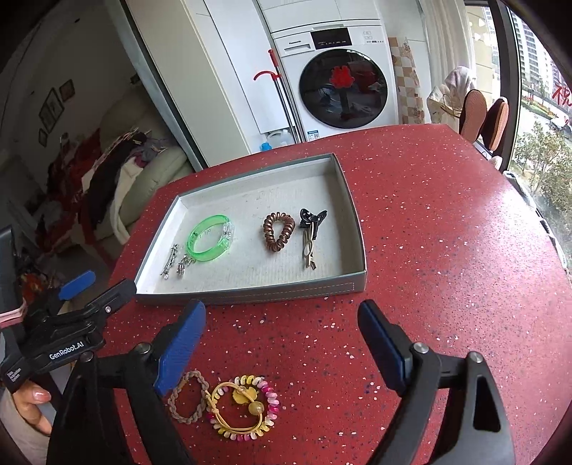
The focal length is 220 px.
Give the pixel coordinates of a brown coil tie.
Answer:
(269, 233)

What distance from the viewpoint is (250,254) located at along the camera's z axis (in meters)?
0.267

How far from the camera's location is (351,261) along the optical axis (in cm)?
21.9

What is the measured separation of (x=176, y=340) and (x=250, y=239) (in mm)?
213

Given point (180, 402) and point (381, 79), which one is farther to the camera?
point (381, 79)

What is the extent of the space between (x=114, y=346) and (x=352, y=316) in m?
0.342

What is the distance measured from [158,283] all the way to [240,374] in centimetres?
19.0

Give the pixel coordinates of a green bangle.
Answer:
[209,254]

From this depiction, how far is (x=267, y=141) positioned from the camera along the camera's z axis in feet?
4.158

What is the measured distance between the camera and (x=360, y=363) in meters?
0.156

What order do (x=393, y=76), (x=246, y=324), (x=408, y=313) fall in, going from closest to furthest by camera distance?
(x=408, y=313), (x=246, y=324), (x=393, y=76)

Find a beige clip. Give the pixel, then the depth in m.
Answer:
(309, 250), 0.238 m

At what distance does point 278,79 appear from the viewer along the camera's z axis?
80.8cm

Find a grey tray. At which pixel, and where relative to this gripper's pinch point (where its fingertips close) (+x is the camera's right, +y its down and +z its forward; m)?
[250,292], offset (-0.028, 0.008, 0.072)

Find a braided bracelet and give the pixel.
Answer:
(179,415)

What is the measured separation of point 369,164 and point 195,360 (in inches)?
14.52

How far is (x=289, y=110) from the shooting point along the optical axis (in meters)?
0.959

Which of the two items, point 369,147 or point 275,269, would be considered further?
point 369,147

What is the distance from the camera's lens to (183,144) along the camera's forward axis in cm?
103.8

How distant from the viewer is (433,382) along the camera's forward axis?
0.047m

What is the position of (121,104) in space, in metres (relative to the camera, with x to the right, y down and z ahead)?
(-1.194, -1.048, 1.067)

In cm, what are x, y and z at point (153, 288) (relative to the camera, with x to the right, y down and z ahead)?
(-18.7, 6.5, 28.3)
